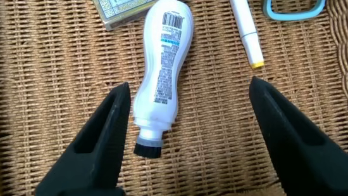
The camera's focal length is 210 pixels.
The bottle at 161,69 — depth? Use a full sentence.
From the viewpoint of this photo, the bottle at 161,69 is 0.189 meters away.
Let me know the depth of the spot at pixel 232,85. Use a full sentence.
The camera sees the spot at pixel 232,85 at a depth of 0.231 meters.
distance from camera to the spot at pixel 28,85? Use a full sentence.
Looking through the camera, the spot at pixel 28,85 is about 0.208 meters away.
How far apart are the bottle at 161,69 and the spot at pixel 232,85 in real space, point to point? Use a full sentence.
The actual distance between the bottle at 161,69 and the spot at pixel 232,85 is close to 0.089 meters.
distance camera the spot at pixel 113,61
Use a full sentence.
The camera is separated from the spot at pixel 113,61 by 0.219 meters.
